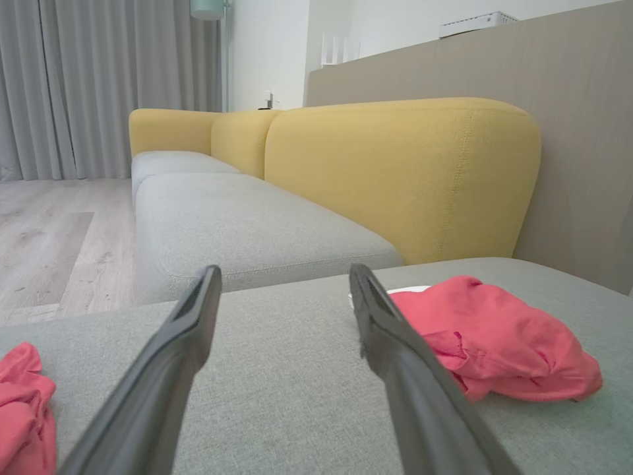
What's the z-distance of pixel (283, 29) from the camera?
200.9 cm
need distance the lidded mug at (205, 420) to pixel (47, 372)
I can't tell, because I don't see any lidded mug.
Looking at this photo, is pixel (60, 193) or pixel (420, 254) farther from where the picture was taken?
pixel (60, 193)
